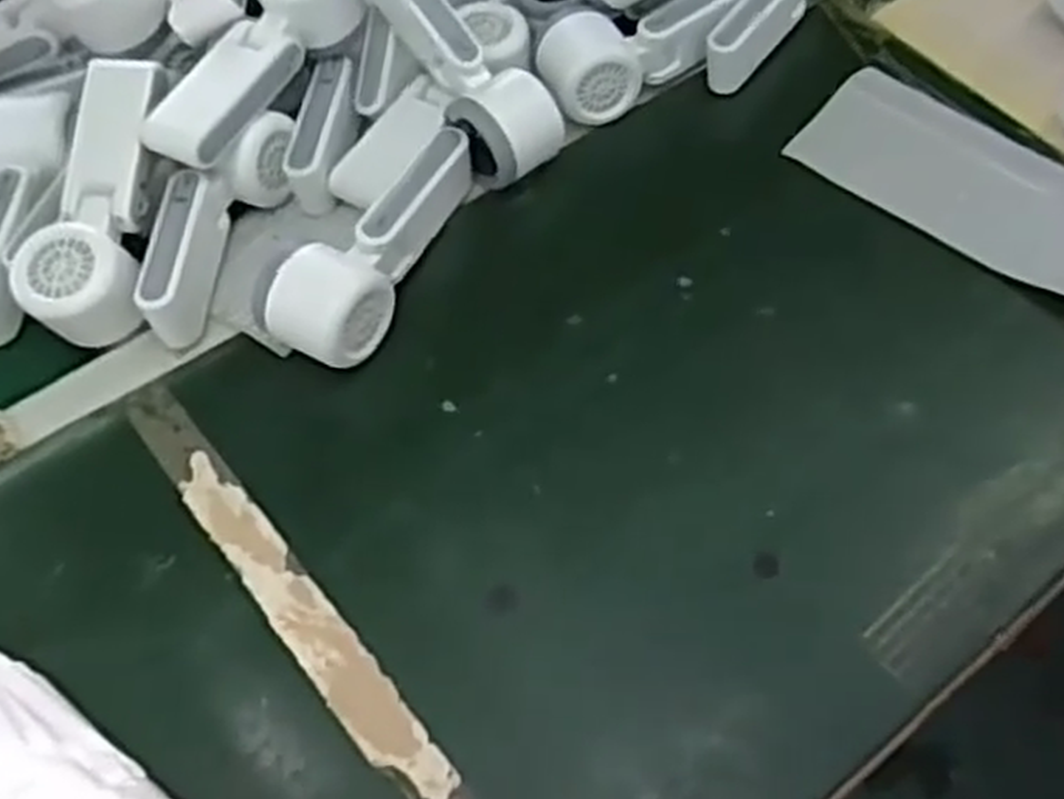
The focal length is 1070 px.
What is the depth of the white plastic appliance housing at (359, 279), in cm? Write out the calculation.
Endpoints: (451, 126), (315, 360)
Real size: about 15.4 cm
Size in pixels = sqrt((451 - 315)^2 + (360 - 126)^2) = 271 px
Distance = focal length * real size / size in pixels = 1070 * 15.4 / 271 = 60.8 cm
